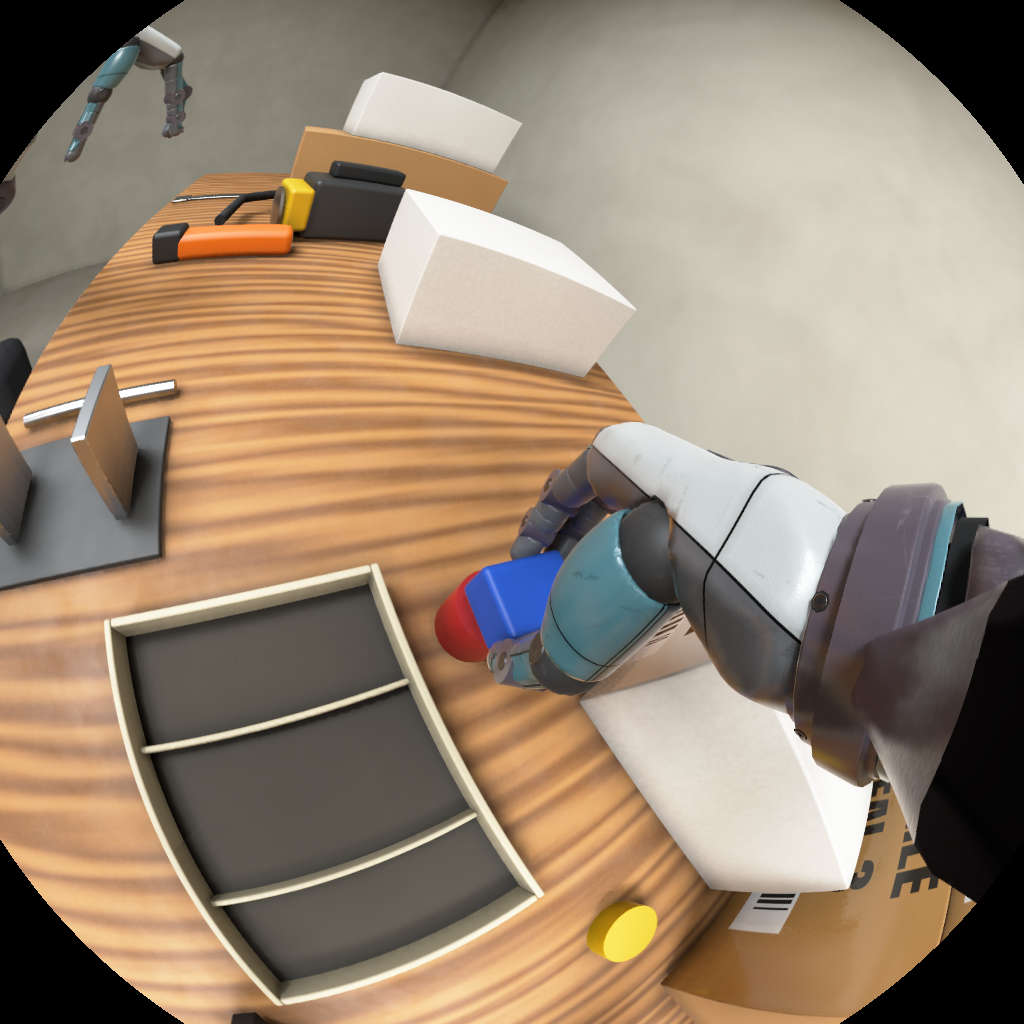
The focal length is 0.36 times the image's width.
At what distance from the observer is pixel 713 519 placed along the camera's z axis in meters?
0.076

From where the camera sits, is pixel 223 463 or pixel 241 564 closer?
pixel 241 564

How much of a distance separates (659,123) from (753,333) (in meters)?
0.793

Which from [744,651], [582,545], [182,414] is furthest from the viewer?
[182,414]

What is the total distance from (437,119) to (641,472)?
1.030 meters

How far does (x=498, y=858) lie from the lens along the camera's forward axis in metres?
0.169

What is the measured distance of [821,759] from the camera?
40 mm

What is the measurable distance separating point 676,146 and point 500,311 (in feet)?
3.139

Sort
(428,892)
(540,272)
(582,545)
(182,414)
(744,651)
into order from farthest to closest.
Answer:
(540,272), (182,414), (428,892), (582,545), (744,651)

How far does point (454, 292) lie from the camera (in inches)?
15.20

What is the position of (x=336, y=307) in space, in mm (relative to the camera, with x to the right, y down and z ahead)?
(-245, -285, 415)

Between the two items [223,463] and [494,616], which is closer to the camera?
[494,616]

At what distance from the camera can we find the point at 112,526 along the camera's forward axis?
0.505 feet

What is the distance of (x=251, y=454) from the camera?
255 millimetres

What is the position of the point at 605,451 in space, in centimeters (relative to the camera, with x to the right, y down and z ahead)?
(3.6, -2.3, 13.5)

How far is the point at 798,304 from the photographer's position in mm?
549

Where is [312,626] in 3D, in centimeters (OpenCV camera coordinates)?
(-13.2, 7.6, 20.9)

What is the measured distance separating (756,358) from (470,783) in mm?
932

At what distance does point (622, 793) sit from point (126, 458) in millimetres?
485

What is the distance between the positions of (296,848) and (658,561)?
250 mm

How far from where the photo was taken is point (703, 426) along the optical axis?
0.820m

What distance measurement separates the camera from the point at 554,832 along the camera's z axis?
20.1 centimetres

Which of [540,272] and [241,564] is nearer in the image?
[241,564]
